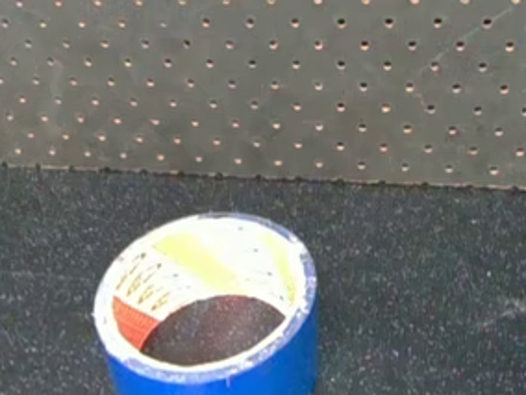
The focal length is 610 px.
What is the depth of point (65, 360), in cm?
28.0
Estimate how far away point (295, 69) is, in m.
0.35
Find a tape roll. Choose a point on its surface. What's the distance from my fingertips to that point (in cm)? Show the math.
Where the fingertips would meet: pixel (256, 311), depth ~ 9.9 cm
Tape roll: pixel (206, 292), depth ~ 30.3 cm
Ahead = object depth - fingertip depth = 30.3 - 9.9 = 20.4 cm
Right of the fingertips ~ -2.4 cm
Down from the fingertips ~ 5.3 cm
Total distance = sqrt(ahead**2 + right**2 + down**2) = sqrt(20.4**2 + (-2.4)**2 + 5.3**2) = 21.2 cm
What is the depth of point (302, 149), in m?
0.38
